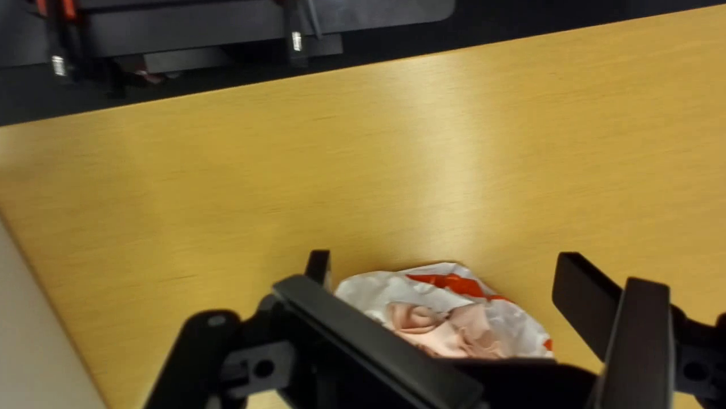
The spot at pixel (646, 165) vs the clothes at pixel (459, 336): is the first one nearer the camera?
no
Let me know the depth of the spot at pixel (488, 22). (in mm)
about 494 mm
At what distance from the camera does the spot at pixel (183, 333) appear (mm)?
about 98 mm
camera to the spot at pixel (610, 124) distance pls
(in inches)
about 20.3 in
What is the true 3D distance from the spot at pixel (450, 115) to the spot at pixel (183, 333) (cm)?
about 43.2 cm
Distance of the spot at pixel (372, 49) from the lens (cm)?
about 48.6 cm
